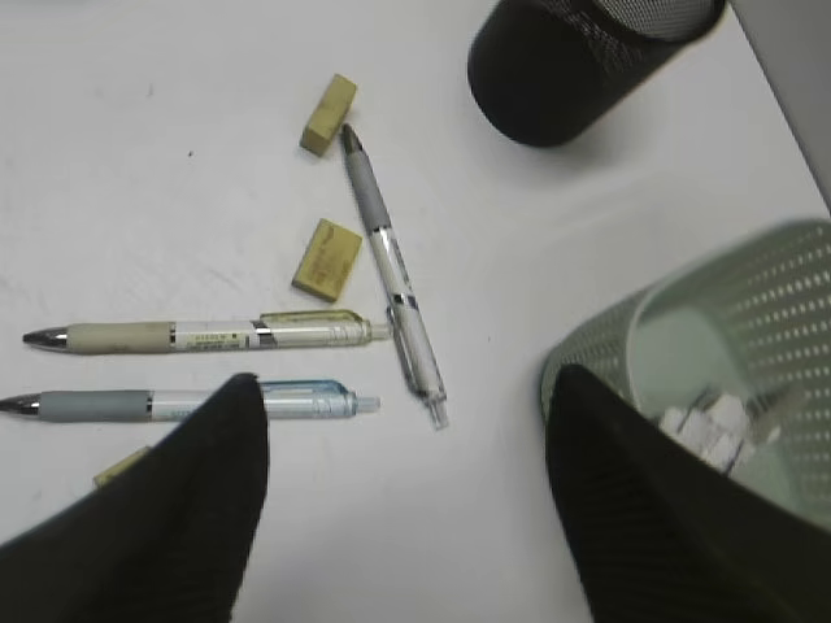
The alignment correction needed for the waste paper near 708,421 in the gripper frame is 0.146 meters to the right and 0.115 meters down.
